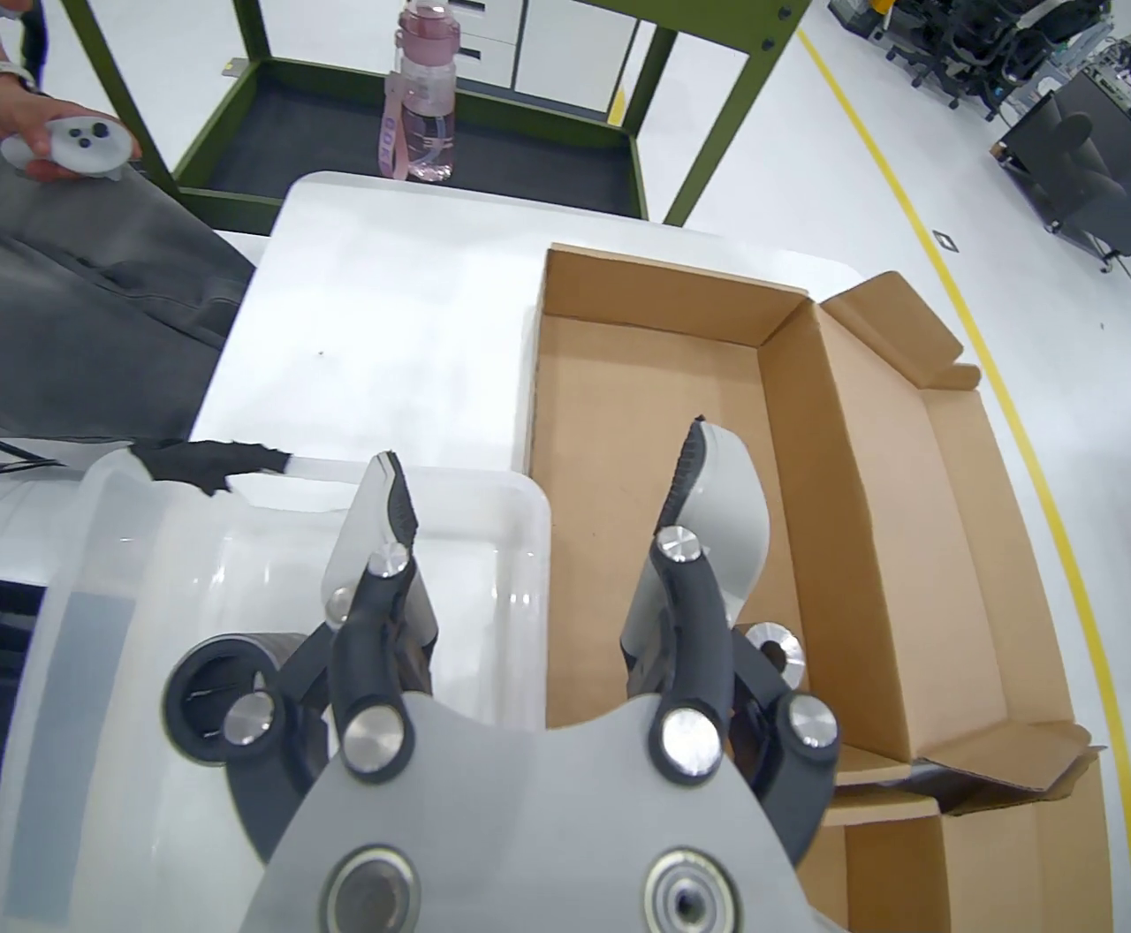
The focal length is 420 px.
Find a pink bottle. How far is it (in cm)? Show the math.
Pixel: (418, 125)
Endpoints: (385, 88), (455, 92)
Size in pixels = √((455 − 385)² + (92 − 88)²) = 70 px
Real size ≈ 9.5 cm
Depth = focal length × real size / size in pixels = 420 × 9.5 / 70 = 57.0 cm
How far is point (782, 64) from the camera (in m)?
2.086
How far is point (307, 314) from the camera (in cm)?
32.7
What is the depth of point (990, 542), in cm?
35.2
